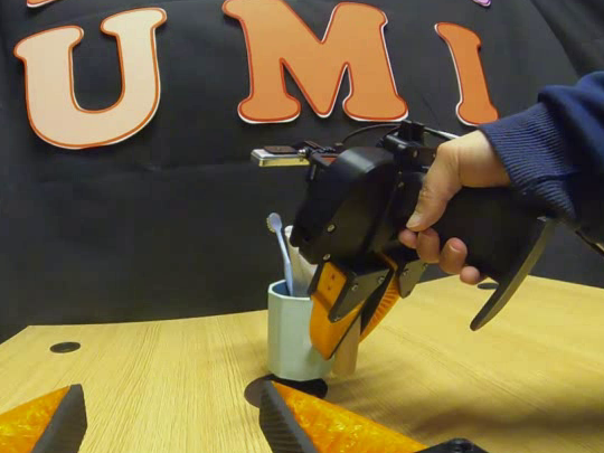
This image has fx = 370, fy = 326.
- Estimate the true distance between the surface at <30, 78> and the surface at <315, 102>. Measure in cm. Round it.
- Around 56cm
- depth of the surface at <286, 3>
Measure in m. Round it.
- Around 0.61m
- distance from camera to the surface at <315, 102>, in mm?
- Around 649mm
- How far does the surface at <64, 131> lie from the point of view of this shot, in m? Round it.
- Around 0.52m
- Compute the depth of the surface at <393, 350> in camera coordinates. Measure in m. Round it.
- Around 0.49m
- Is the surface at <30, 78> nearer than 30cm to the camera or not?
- No
